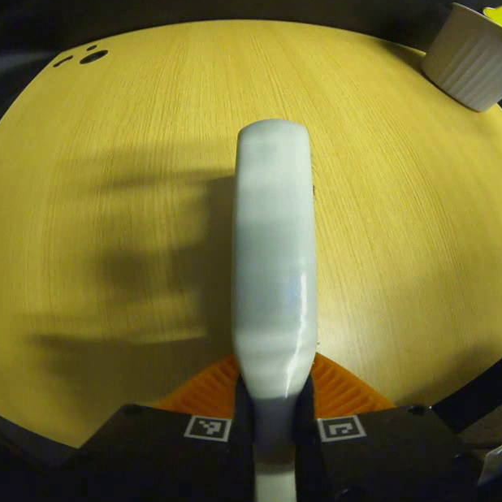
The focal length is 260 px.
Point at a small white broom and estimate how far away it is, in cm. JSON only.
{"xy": [274, 255], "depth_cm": 10.0}
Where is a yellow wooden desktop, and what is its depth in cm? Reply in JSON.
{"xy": [416, 206], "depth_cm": 22.2}
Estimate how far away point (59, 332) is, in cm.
14.7
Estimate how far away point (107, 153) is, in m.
0.193
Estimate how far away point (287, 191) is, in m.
0.110
